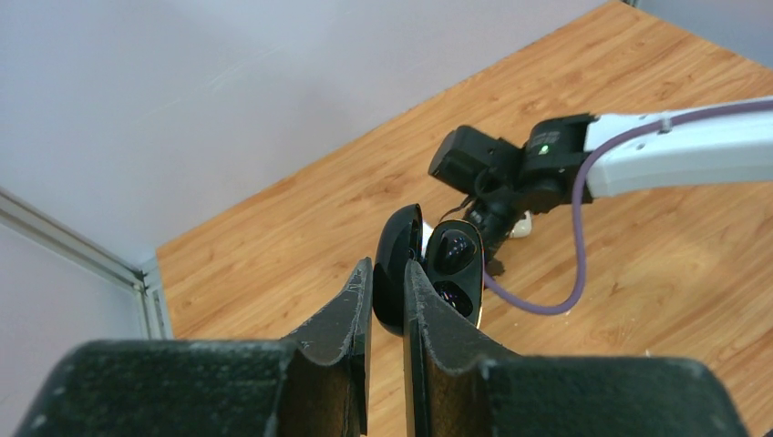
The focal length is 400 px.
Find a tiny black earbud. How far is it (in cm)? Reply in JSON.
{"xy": [458, 249], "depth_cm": 15.4}
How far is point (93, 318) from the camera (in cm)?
59.8
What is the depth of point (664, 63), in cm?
74.1
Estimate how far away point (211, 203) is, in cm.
72.4
